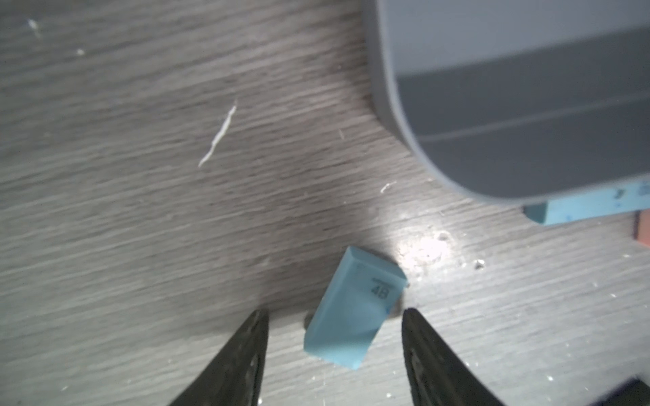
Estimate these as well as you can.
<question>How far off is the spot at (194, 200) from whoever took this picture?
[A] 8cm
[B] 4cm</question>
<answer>[A] 8cm</answer>
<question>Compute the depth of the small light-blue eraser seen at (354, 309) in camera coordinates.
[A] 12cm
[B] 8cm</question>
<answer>[B] 8cm</answer>
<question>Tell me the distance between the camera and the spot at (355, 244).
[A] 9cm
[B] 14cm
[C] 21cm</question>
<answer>[A] 9cm</answer>
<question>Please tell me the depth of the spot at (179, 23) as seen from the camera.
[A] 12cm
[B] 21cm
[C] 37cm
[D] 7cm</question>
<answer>[D] 7cm</answer>
